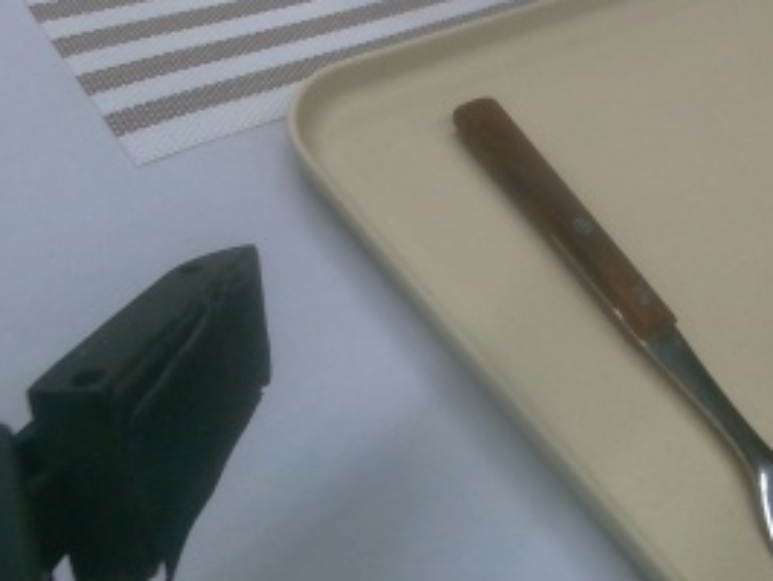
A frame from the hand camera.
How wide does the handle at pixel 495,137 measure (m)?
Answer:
0.014 metres.
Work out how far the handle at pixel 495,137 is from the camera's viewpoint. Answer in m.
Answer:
0.205 metres.
